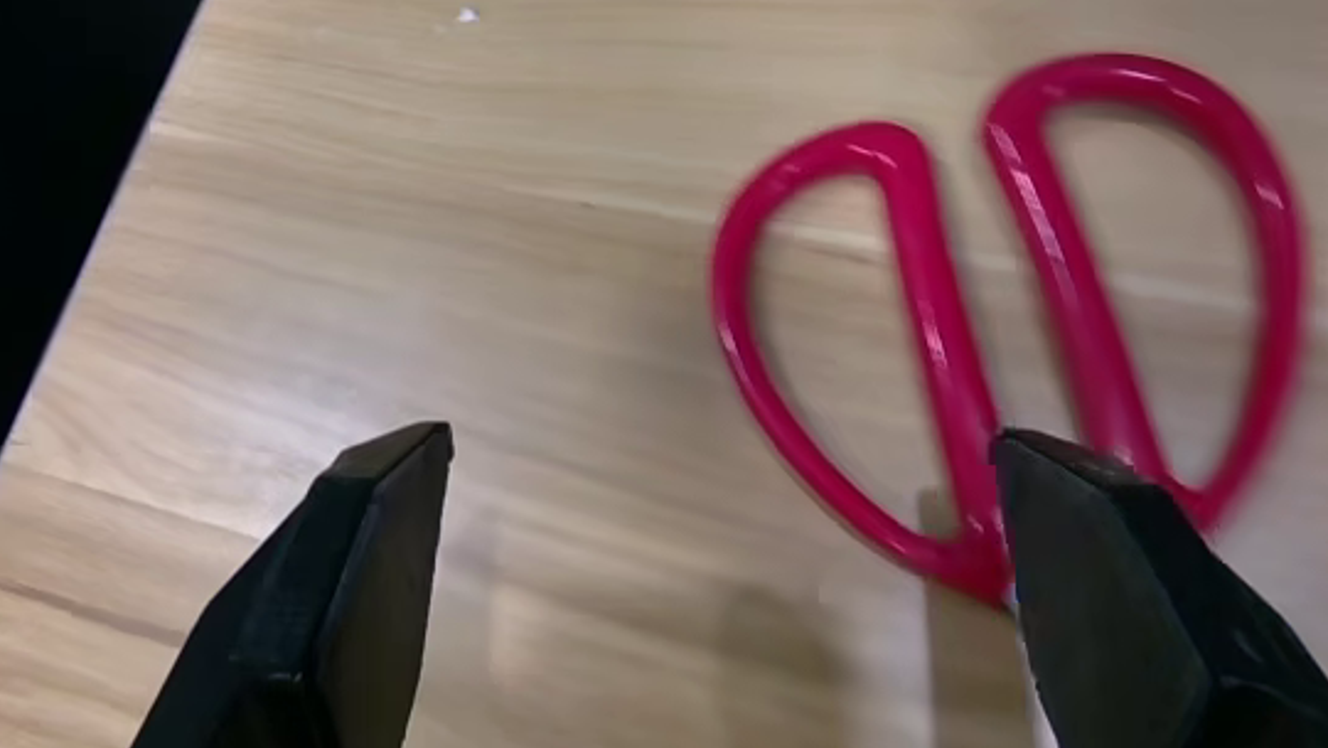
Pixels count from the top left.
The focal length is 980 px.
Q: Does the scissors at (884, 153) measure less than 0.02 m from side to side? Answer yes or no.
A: No.
